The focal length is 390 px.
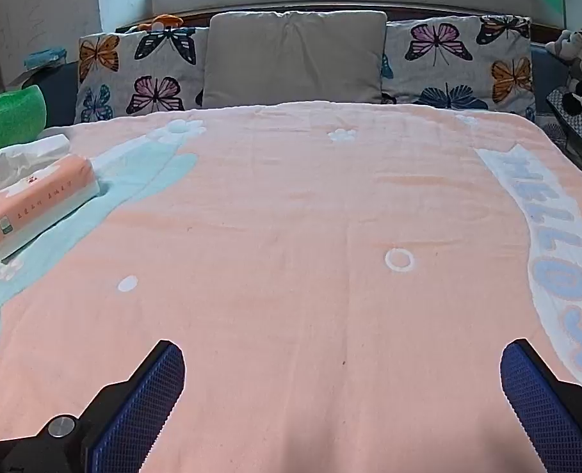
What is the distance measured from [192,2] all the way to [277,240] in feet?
6.359

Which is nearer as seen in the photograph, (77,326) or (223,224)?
(77,326)

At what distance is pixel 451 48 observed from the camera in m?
1.083

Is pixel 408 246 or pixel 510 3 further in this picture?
pixel 510 3

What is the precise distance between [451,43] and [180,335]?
1.216m

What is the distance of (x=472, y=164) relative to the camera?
0.445 meters

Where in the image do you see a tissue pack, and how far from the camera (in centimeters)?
(37, 197), 37.2 centimeters

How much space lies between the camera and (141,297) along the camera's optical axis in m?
0.297

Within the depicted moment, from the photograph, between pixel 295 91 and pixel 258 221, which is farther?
pixel 295 91

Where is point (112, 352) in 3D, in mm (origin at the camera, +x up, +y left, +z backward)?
(-82, 129, -252)

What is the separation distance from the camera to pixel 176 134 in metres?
0.580

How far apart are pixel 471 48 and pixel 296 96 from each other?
0.593 meters

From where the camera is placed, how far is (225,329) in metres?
0.266

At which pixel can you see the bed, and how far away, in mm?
(309, 259), 322 mm

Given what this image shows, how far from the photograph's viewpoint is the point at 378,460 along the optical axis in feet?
0.593

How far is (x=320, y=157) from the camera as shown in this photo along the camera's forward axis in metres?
0.476

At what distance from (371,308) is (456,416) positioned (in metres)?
0.100

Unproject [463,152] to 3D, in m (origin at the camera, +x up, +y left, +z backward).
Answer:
(0.111, -0.222, -0.471)

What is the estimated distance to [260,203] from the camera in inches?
15.71
